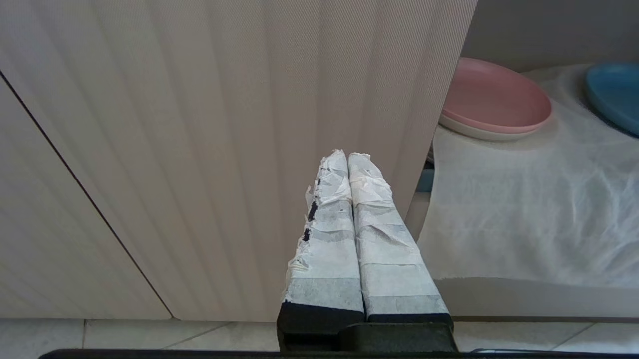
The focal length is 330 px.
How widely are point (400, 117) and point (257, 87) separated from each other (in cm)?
14.3

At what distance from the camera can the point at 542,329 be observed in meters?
0.736

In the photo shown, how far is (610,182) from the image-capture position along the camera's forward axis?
16.98 inches

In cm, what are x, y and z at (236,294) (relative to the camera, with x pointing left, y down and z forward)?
(14.8, 19.8, 57.6)

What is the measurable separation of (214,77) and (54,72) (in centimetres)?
14.3

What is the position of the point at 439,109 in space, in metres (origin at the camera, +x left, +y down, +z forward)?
(-0.118, -0.074, 0.319)

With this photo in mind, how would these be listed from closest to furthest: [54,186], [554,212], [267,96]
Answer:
[267,96], [54,186], [554,212]

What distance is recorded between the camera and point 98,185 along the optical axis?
38.4 cm

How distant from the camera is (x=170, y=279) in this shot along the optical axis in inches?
21.03

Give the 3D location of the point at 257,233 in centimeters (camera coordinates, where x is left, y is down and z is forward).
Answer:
(8.7, 6.8, 45.1)

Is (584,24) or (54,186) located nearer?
(54,186)

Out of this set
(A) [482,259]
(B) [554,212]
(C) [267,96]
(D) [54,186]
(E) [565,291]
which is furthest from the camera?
(E) [565,291]

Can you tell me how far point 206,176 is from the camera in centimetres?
37.4

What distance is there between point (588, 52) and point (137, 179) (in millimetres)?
834

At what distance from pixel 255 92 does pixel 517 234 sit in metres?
0.434

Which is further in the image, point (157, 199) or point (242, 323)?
point (242, 323)

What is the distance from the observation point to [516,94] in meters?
0.509

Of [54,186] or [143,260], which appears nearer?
[54,186]

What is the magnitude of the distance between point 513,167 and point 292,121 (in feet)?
0.999

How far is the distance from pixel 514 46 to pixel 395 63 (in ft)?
1.619

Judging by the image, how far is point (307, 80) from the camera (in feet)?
0.966

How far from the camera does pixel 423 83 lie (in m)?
0.300

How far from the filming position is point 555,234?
48.2 cm
